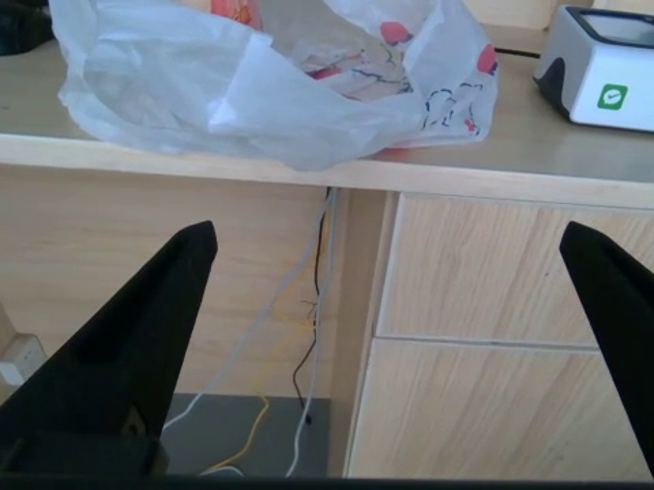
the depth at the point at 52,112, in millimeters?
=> Roughly 305 millimeters.
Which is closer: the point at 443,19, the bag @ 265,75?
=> The bag @ 265,75, it seems.
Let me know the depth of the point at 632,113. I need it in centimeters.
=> 31.8 centimeters.
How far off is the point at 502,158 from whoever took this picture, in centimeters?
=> Depth: 28.1 centimeters.
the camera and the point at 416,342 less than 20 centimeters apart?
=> nope
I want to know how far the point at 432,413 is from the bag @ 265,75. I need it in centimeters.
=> Just about 37.3 centimeters.
